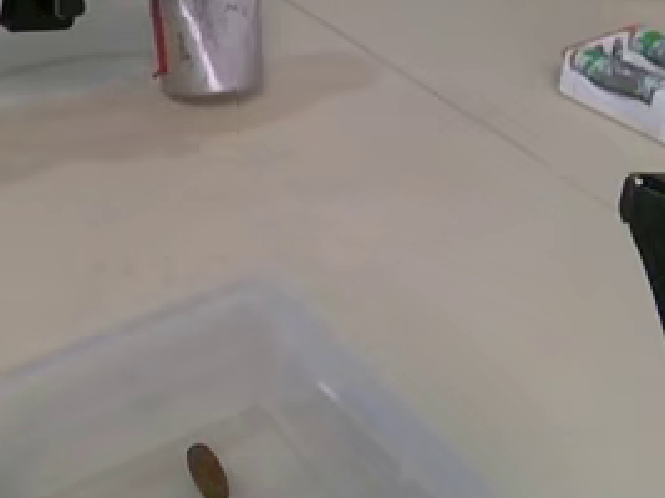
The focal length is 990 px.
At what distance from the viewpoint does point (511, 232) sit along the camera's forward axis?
42.8 cm

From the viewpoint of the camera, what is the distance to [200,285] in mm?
384

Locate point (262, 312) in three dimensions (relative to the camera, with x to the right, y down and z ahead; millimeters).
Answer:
(-26, 22, 359)

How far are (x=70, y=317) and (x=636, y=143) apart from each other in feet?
0.959

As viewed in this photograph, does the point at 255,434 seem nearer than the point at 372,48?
Yes

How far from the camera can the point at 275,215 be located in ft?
1.409

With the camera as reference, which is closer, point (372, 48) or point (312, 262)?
point (312, 262)

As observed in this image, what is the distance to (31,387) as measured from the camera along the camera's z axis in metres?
0.327

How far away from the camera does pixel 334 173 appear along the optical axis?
0.463 m

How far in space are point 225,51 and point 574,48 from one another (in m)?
0.190

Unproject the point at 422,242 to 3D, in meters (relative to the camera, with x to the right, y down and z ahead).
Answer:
(0.036, -0.004, 0.419)

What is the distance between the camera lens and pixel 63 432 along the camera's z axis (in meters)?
0.315

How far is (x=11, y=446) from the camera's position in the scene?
309 millimetres

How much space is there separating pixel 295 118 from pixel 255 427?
0.716ft

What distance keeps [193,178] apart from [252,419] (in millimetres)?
159

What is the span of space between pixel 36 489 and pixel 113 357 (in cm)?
5.8

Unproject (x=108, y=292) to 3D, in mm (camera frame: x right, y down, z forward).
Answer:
(-86, 16, 376)

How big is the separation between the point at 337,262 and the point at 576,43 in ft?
0.889

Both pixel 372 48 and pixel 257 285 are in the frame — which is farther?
pixel 372 48

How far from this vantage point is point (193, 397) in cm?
33.0

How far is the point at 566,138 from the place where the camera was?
0.498 metres
